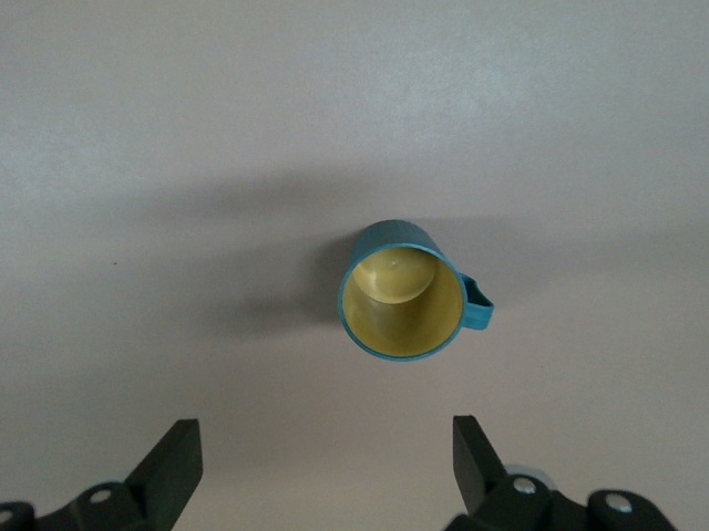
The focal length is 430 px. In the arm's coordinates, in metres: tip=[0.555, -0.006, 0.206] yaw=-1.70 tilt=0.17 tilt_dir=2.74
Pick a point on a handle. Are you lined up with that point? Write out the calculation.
Handle: at (479, 306)
Spot straight below the gripper: (352, 270)
Gap right in the picture ≈ 0.088 m
Gap up in the picture ≈ -0.004 m
Picture right, in the arm's axes = (cos(yaw), sin(yaw)) = (cos(-1.70), sin(-1.70)) = (-0.129, -0.992)
Picture up, in the arm's axes = (-sin(yaw), cos(yaw)) = (0.992, -0.129)
Move = gap right × picture right + gap up × picture up = 0.088 × (-0.129, -0.992) + (-0.004) × (0.992, -0.129) = (-0.015, -0.087) m
Target = tip + move = (0.555, -0.006) + (-0.015, -0.087) = (0.540, -0.093) m
Length of the move = √((-0.015)² + (-0.087)²) = 0.088 m
Lined up (within 0.02 m)? 0.088 ≥ 0.02, so no
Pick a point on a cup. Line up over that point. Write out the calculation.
Cup: at (404, 301)
Spot straight below the gripper: (352, 270)
Gap right in the picture ≈ 0.044 m
Gap up in the picture ≈ -0.027 m
Picture right, in the arm's axes = (cos(yaw), sin(yaw)) = (cos(-1.70), sin(-1.70)) = (-0.129, -0.992)
Picture up, in the arm's axes = (-sin(yaw), cos(yaw)) = (0.992, -0.129)
Move = gap right × picture right + gap up × picture up = 0.044 × (-0.129, -0.992) + (-0.027) × (0.992, -0.129) = (-0.032, -0.040) m
Target = tip + move = (0.555, -0.006) + (-0.032, -0.040) = (0.523, -0.046) m
Length of the move = √((-0.032)² + (-0.040)²) = 0.051 m
Already lined up (within 0.02 m)? 0.051 ≥ 0.02, so no
